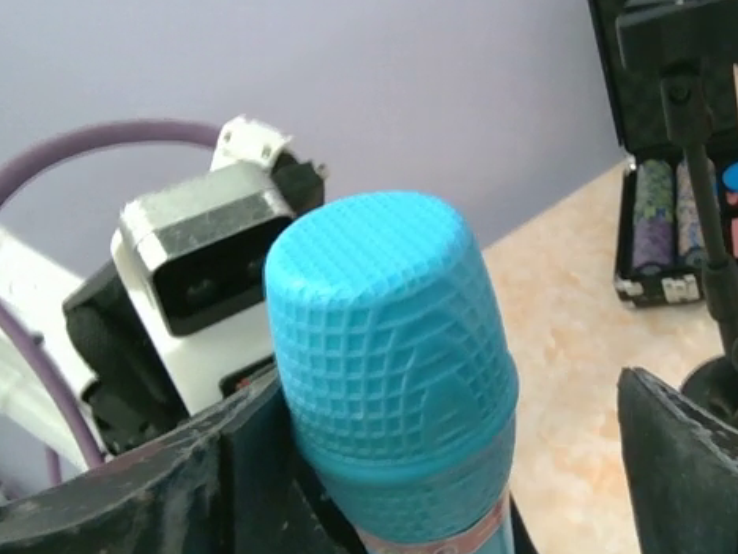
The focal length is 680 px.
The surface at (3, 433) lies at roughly 74 centimeters from the camera.
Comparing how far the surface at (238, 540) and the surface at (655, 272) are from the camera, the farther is the surface at (655, 272).
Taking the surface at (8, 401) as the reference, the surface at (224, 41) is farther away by 25 centimeters.
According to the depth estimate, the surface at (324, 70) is 72 centimeters from the camera.
